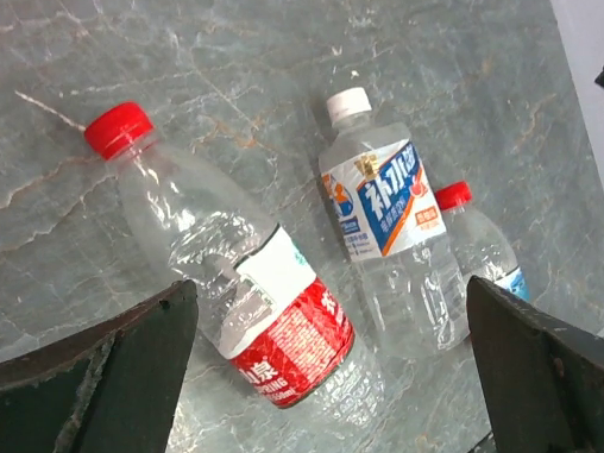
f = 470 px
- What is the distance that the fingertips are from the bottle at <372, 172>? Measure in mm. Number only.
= 174
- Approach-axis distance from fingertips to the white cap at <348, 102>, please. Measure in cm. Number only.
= 20.2
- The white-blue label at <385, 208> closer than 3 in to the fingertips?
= nope
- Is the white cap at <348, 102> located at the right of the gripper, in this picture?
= yep
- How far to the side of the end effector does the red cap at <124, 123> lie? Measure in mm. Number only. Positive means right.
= -102
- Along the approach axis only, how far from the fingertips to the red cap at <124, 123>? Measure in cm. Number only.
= 10.7
